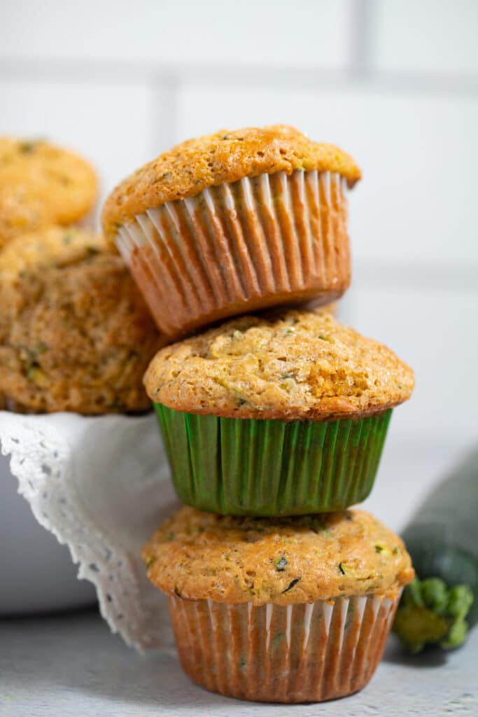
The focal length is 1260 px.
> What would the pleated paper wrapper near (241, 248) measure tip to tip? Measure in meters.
about 0.065 m
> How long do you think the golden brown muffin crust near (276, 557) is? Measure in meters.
about 0.075 m
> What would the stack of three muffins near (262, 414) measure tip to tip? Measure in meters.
about 0.162 m
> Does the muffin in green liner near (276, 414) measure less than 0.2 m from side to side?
yes
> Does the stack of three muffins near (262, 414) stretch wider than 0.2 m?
no
